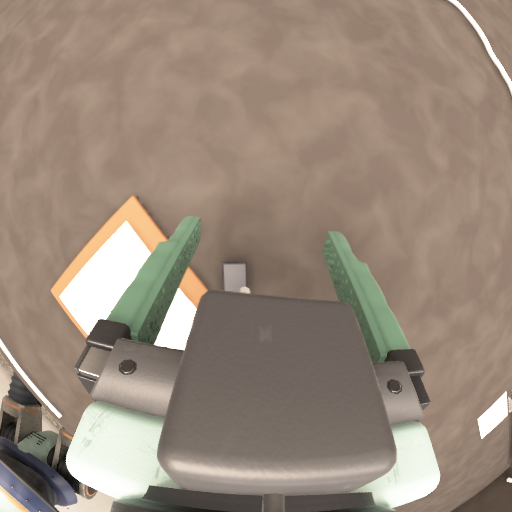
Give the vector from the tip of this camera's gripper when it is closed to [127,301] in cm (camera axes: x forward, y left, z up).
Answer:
(-8.0, 5.2, -3.0)

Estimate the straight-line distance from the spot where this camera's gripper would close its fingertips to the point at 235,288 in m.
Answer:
0.078

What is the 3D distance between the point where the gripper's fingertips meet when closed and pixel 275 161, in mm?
85

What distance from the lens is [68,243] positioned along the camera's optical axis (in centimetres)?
23.2

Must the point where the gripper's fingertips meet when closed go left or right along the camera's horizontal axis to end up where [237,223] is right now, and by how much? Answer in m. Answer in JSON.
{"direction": "left", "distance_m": 0.021}

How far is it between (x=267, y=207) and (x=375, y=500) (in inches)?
8.41

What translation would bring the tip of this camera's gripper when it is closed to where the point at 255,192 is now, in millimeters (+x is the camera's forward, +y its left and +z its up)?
(55, 5, 41)

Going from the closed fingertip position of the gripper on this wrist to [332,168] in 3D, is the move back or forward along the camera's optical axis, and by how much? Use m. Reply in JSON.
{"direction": "forward", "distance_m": 0.050}

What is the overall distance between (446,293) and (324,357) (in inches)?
11.29

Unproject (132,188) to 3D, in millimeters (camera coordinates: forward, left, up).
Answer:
(222, 115, 63)

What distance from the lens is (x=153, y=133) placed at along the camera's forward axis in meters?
0.212

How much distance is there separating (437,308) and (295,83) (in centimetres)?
27.6

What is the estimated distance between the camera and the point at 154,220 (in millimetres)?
227

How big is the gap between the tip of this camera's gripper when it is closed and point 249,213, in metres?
0.063

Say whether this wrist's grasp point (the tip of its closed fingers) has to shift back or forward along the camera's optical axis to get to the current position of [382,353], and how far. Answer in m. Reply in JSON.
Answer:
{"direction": "back", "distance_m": 0.089}

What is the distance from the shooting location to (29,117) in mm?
203

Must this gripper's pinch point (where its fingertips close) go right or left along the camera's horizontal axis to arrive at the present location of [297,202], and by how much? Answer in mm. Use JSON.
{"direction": "right", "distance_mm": 31}

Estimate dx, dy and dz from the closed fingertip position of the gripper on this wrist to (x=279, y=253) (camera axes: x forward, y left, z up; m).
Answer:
(0.064, -0.016, -0.011)

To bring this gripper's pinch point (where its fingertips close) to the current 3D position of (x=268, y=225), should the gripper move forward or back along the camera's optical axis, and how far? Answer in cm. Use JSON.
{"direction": "forward", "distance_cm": 6.0}

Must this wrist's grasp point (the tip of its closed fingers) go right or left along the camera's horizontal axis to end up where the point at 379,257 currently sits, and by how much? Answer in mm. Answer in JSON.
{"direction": "right", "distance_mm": 113}
